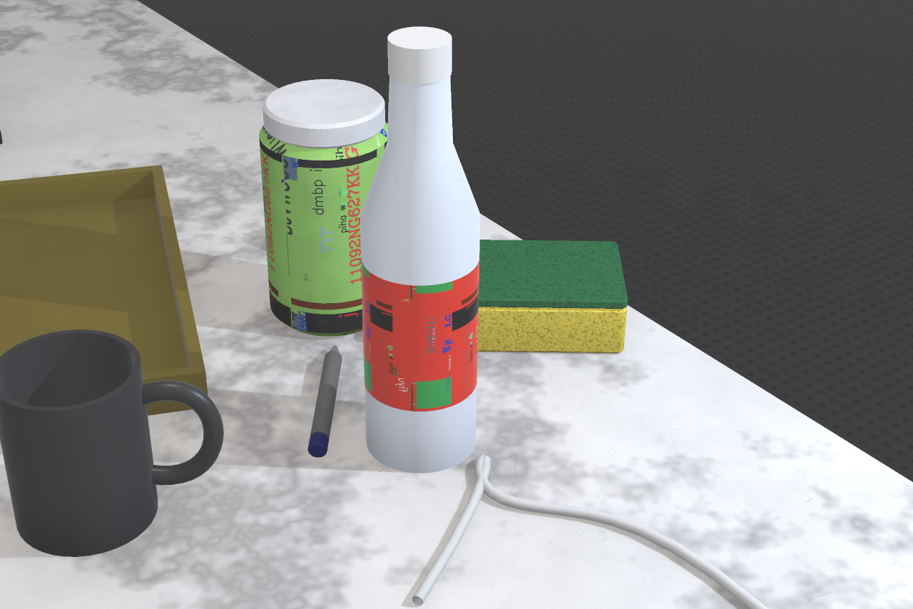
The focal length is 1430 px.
[INFO] measured depth of the mug located at x=90, y=446: 67.0 cm
[INFO] the pen located at x=325, y=403 depth: 79.5 cm
[INFO] the bottle located at x=420, y=271 depth: 69.6 cm
